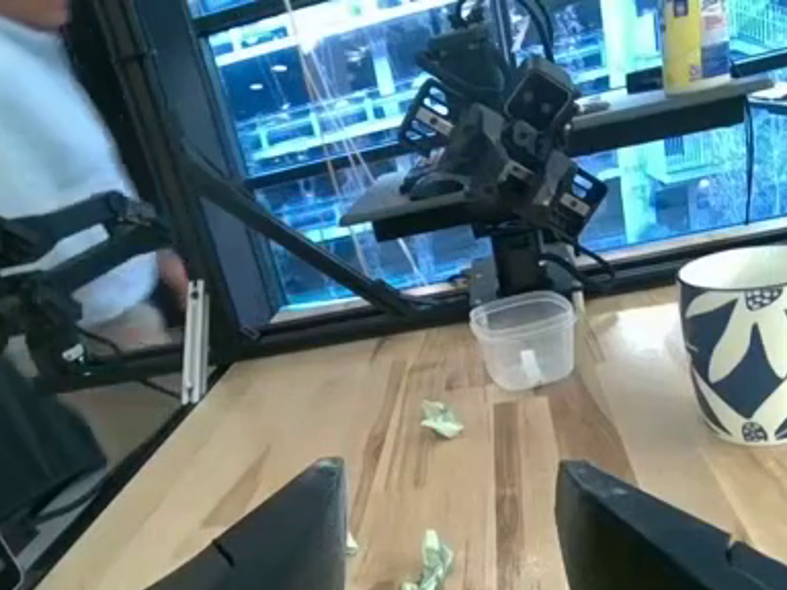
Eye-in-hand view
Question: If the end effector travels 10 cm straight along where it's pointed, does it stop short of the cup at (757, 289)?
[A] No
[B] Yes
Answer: B

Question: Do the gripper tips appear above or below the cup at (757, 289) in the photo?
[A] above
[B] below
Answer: B

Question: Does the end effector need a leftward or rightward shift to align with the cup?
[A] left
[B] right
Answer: B

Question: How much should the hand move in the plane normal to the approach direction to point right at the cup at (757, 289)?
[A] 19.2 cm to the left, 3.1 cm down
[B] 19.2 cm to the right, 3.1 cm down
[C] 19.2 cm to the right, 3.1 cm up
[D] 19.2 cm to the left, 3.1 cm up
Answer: B

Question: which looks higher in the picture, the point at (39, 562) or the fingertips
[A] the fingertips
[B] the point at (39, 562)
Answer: A

